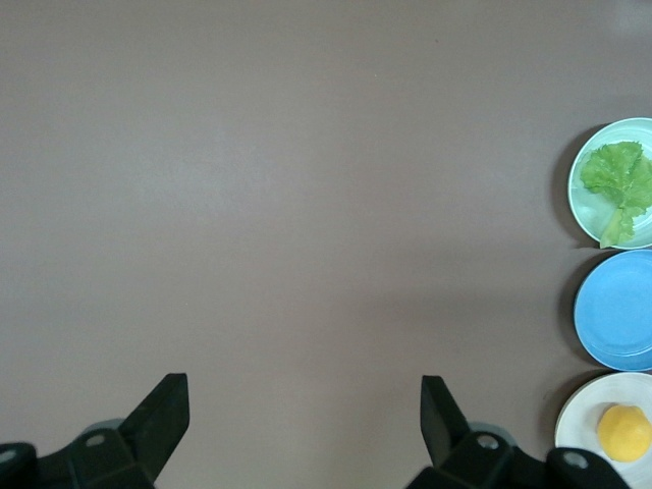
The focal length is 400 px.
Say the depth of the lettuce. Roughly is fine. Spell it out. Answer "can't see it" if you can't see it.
Sixty-one centimetres
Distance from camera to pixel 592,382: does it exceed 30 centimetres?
Yes
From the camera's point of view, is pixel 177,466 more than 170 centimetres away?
No
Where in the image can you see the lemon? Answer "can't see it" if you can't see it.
623,431
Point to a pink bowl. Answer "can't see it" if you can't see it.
can't see it
